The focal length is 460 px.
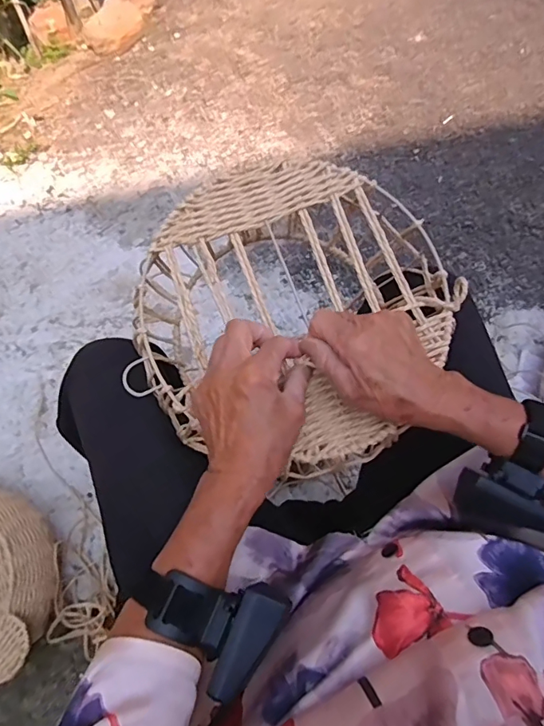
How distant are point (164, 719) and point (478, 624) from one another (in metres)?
0.19

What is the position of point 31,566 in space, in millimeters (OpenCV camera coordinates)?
(-364, 309, 702)

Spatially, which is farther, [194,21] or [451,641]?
[194,21]

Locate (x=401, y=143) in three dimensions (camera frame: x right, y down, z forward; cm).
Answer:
(38.3, -65.0, 137.0)

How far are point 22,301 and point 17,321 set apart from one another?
57mm

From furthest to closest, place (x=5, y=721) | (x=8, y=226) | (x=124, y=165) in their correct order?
(x=124, y=165), (x=8, y=226), (x=5, y=721)

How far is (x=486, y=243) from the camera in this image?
1210mm

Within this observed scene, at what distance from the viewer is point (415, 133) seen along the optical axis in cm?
140.5

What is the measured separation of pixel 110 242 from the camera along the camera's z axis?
44.70 inches

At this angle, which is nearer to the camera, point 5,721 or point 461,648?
point 461,648

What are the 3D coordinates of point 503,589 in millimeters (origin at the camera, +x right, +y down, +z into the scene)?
(146, 143, 292)

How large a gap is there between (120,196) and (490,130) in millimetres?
1138

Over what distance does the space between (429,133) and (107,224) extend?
99.7 cm

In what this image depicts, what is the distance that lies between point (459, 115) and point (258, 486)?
1541 mm

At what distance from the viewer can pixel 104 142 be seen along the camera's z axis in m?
1.31

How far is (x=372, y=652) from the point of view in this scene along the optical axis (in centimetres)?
27.0

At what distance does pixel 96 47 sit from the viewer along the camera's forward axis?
147.6 centimetres

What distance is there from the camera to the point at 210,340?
101.8 cm

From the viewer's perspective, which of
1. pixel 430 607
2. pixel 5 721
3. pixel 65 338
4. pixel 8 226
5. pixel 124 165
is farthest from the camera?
pixel 124 165

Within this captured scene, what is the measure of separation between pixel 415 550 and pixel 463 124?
59.63 inches

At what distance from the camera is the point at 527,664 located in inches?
8.98

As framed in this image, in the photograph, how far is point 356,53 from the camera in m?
1.59

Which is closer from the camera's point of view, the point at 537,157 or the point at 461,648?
the point at 461,648
